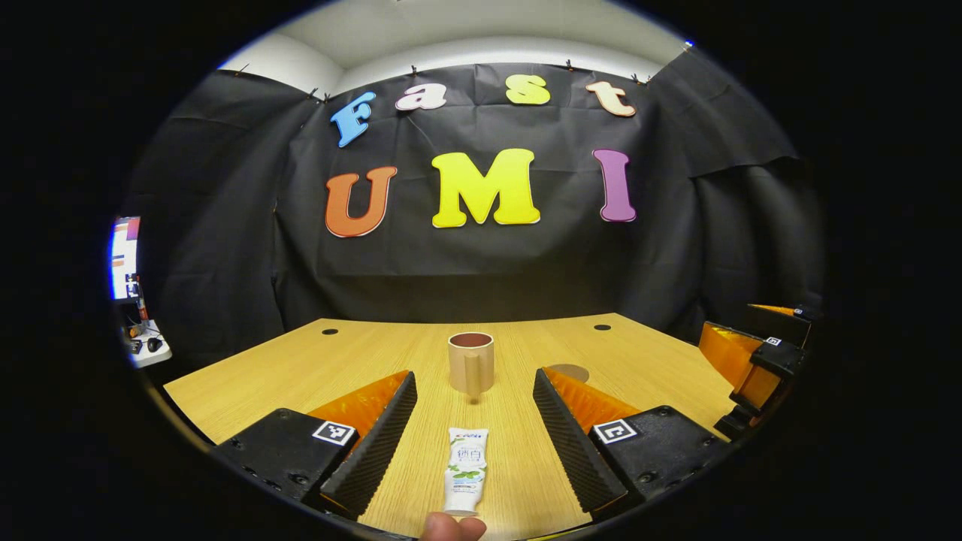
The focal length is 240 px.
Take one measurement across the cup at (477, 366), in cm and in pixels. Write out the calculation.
Real size ~ 6.3 cm
Edge pixels: (449, 366), (493, 366)
Size in pixels = 493 - 449 = 44 px
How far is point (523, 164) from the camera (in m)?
0.700
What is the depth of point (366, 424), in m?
0.078
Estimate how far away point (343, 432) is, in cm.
6.2
